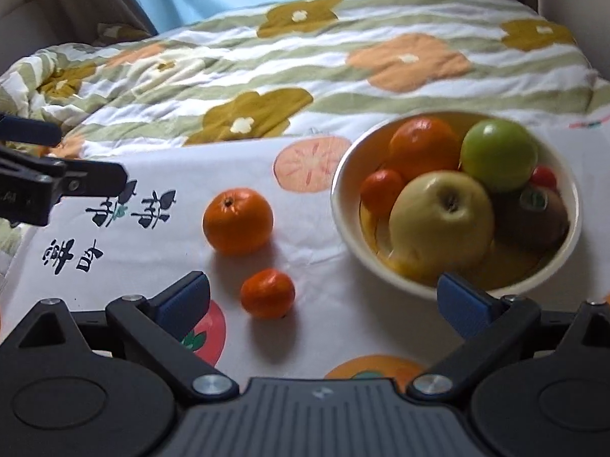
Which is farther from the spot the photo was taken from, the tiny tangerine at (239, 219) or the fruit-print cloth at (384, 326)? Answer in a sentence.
Between the tiny tangerine at (239, 219) and the fruit-print cloth at (384, 326), the greater distance from the camera belongs to the tiny tangerine.
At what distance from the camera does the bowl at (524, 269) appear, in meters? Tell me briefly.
The bowl at (524, 269) sits 0.240 meters from the camera.
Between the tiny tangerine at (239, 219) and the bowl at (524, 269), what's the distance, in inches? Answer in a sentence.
The bowl at (524, 269) lies at a distance from the tiny tangerine at (239, 219) of about 8.5 inches.
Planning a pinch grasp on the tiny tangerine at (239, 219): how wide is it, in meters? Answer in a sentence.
To fit around the tiny tangerine at (239, 219), the fingers should spread 0.058 meters.
